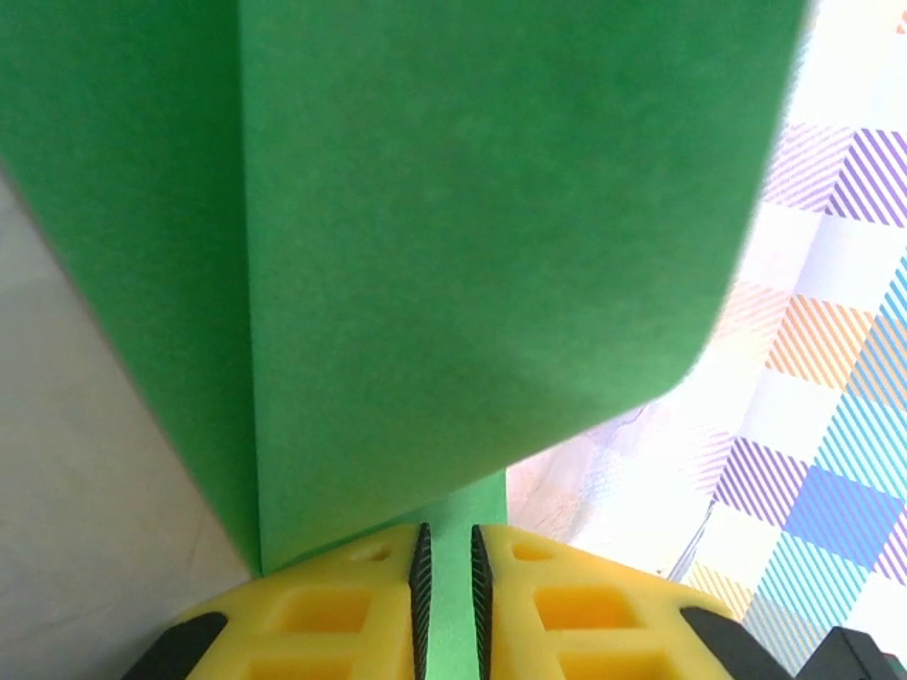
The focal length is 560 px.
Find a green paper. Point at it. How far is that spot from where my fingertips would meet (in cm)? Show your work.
Where the fingertips would meet: pixel (450, 552), depth ≈ 9.3 cm
Green paper: pixel (502, 191), depth ≈ 5.5 cm
Forward = object depth - fingertip depth = 5.5 - 9.3 = -3.8 cm
Right of the fingertips ≈ 0.5 cm
Down from the fingertips ≈ -5.0 cm
Distance = √(forward² + right² + down²) = √((-3.8)² + 0.5² + (-5.0)²) = 6.3 cm
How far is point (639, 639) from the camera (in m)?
0.058
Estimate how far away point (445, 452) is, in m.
0.071
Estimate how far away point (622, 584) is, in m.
0.068
